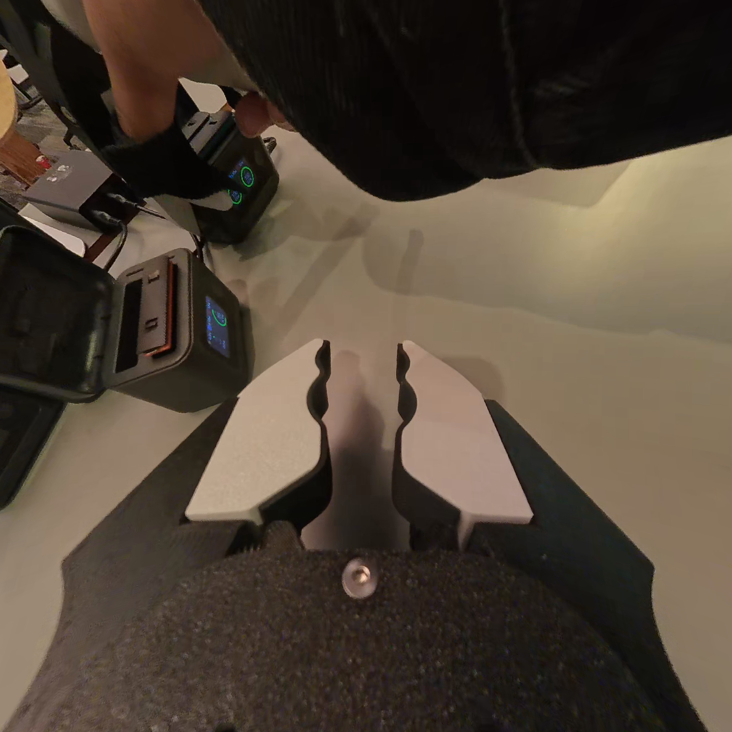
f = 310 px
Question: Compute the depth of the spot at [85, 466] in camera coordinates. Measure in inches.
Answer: Roughly 7.2 inches

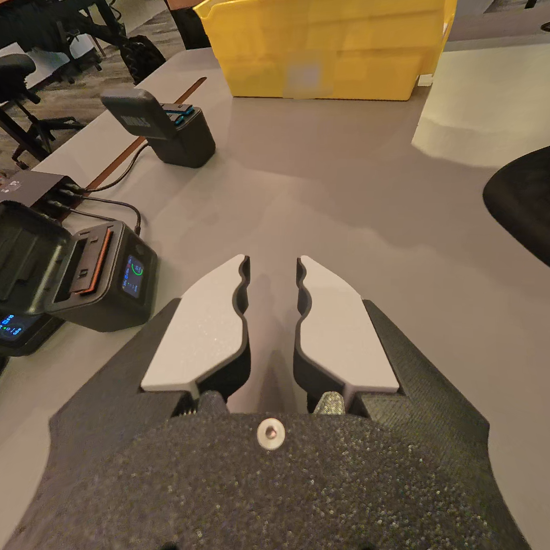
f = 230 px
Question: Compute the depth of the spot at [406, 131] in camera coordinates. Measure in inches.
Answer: Roughly 10.1 inches

